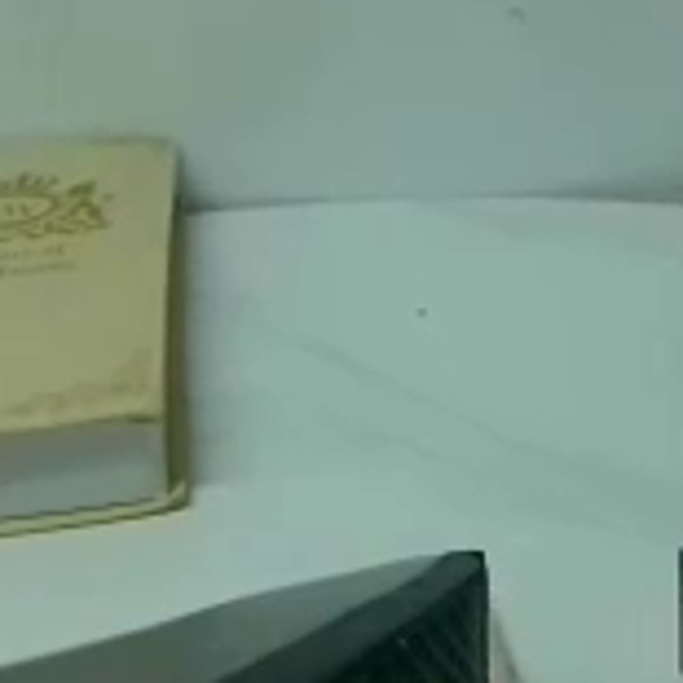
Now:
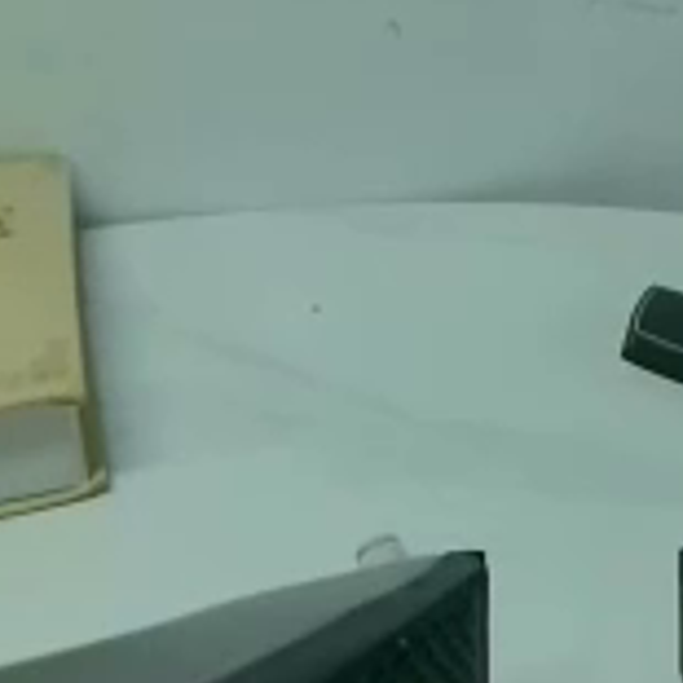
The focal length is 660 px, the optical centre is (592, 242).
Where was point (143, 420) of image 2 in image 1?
[233, 429]
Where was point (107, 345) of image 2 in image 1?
[202, 344]
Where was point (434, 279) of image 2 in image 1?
[549, 286]
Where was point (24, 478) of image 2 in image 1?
[100, 488]
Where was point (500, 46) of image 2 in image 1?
[630, 37]
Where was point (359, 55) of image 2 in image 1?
[481, 43]
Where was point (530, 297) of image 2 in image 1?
[651, 311]
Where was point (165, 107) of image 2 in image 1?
[278, 94]
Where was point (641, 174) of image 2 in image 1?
out of view
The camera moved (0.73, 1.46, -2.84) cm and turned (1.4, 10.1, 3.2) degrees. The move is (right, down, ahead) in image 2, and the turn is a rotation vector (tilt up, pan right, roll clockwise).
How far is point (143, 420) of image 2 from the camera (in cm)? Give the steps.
In image 1: (233, 429)
Lens distortion: too large to triangulate
Estimated depth: about 23.5 cm
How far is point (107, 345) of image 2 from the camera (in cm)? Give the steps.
In image 1: (202, 344)
Lens distortion: too large to triangulate
Estimated depth: about 26.5 cm
